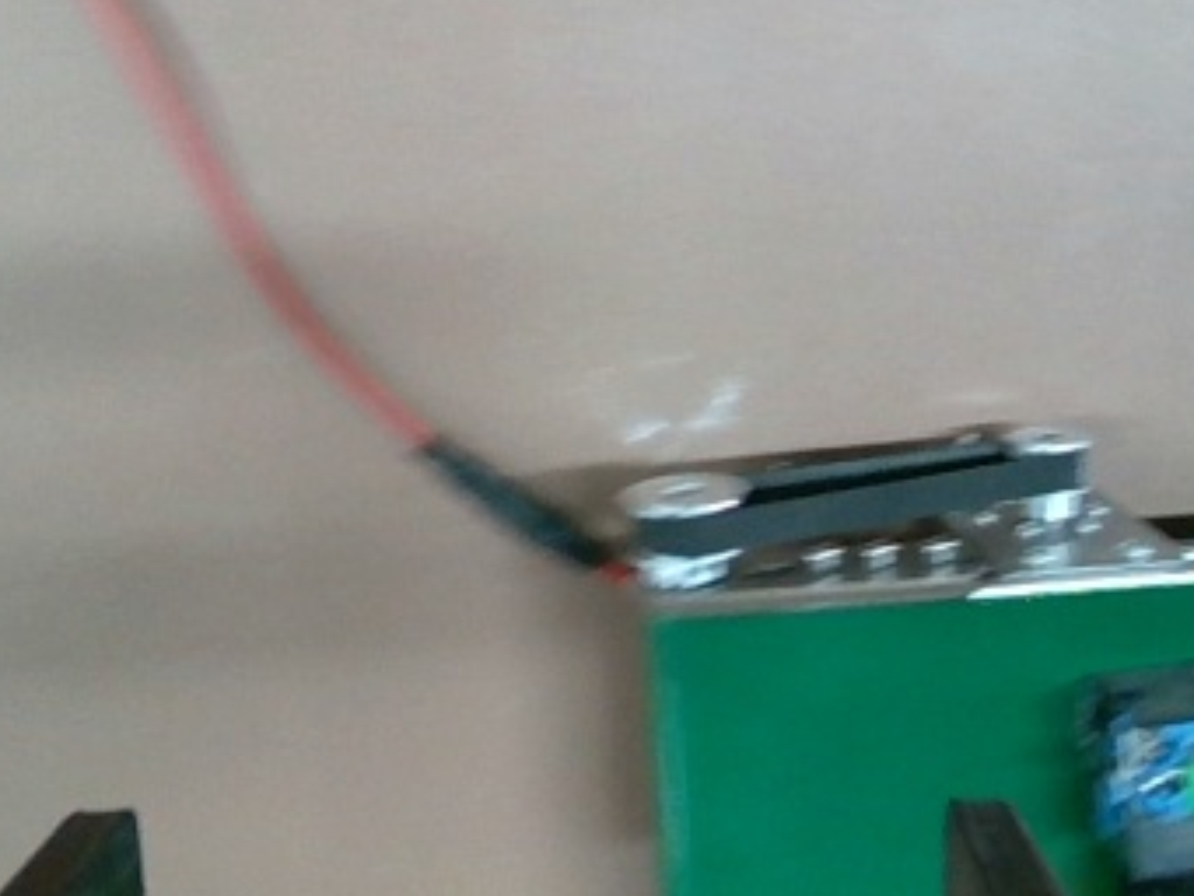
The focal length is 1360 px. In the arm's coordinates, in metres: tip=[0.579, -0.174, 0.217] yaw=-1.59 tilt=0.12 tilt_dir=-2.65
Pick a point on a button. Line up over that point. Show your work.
Button: at (1181, 792)
Where the gripper would land: (555, 394)
Gap right in the picture ≈ 0.149 m
Gap up in the picture ≈ -0.083 m
Picture right, in the arm's axes = (cos(yaw), sin(yaw)) = (cos(-1.59), sin(-1.59)) = (-0.019, -1.000)
Picture up, in the arm's axes = (-sin(yaw), cos(yaw)) = (1.000, -0.019)
Move = gap right * picture right + gap up * picture up = 0.149 * (-0.019, -1.000) + (-0.083) * (1.000, -0.019) = (-0.086, -0.147) m
Goal = tip + move = (0.579, -0.174) + (-0.086, -0.147) = (0.493, -0.321) m
Length of the move = sqrt((-0.086)^2 + (-0.147)^2) = 0.170 m
Lined up to begin with (within 0.02 m)? 0.170 >= 0.02, so no
